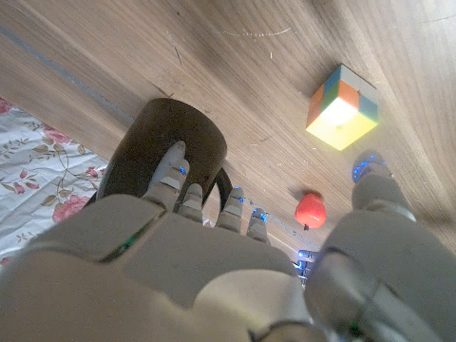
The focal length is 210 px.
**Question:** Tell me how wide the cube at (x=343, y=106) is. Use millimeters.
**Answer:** 67mm

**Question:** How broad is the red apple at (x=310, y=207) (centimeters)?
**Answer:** 5.3cm

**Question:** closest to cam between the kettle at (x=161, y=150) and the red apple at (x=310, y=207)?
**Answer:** the kettle

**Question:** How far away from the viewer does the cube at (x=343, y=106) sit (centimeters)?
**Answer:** 19.3cm

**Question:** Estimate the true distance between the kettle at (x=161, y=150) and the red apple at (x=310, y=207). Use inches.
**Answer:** 10.6in

